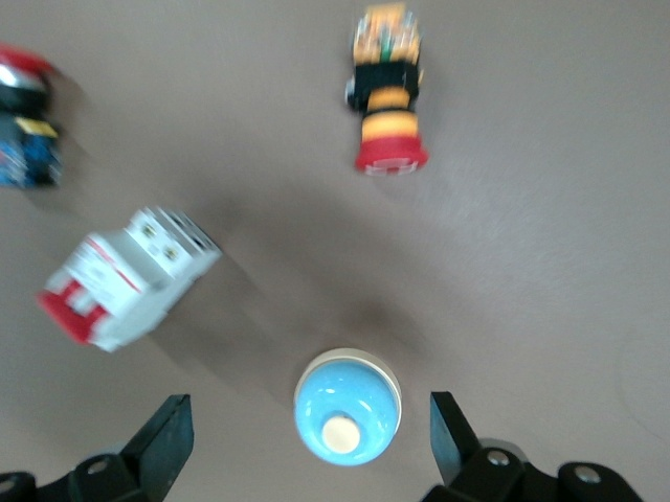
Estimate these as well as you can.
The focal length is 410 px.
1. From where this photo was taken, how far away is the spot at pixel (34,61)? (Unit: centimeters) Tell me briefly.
Around 23.7 centimetres.
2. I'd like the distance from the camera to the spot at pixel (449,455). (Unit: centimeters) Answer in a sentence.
The depth is 12.2 centimetres.
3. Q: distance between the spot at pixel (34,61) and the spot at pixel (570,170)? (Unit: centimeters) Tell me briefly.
31.4 centimetres
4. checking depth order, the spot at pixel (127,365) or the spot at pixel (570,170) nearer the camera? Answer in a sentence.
The spot at pixel (570,170) sits closer.
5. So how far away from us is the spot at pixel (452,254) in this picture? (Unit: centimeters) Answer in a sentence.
The spot at pixel (452,254) sits about 23.3 centimetres away.
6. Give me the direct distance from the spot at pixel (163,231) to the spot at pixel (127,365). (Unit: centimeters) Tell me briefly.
Around 11.6 centimetres, point to point.
